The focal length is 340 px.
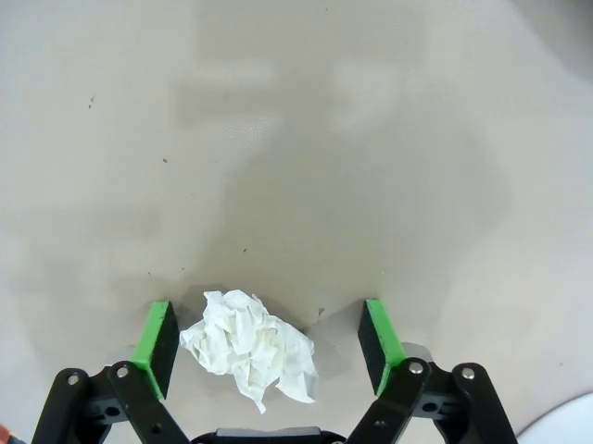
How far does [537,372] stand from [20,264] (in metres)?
0.324

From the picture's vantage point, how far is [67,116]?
0.103 metres

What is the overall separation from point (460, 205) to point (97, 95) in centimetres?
14.5

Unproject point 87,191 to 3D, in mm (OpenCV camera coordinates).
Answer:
(-84, -16, 117)

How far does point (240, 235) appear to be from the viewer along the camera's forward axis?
0.127 meters

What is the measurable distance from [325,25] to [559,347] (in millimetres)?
235

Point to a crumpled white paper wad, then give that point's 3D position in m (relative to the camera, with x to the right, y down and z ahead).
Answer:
(249, 356), at (-0.019, 0.052, 0.131)

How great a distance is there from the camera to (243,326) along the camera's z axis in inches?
4.93

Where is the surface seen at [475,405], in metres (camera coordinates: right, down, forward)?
(0.052, 0.051, 0.080)

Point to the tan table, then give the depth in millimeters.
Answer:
(296, 138), 112 millimeters

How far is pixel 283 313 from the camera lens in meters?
0.143

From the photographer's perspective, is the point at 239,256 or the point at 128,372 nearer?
the point at 128,372

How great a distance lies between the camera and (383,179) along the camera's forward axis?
119 millimetres

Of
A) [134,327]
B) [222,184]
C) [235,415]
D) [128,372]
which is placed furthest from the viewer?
[235,415]

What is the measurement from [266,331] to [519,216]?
12.0 cm

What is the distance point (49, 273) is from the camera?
13.3 cm

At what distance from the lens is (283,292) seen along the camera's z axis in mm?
139

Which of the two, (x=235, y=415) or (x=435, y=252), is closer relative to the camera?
(x=435, y=252)

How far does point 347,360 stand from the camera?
158mm
